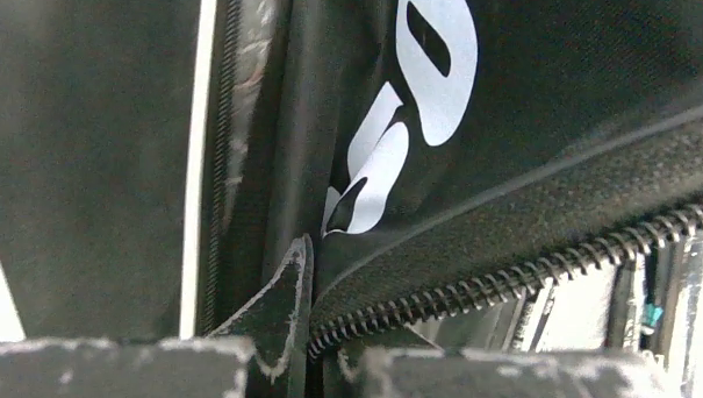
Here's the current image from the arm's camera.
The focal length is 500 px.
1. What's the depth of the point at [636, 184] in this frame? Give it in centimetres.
7.1 centimetres
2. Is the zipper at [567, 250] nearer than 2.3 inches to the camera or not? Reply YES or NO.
NO
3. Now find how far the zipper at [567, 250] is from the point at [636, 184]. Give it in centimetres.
1.3 centimetres
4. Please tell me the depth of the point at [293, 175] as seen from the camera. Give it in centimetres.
16.7 centimetres
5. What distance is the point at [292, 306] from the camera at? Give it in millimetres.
94 millimetres
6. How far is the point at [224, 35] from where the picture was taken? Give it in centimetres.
15.1 centimetres
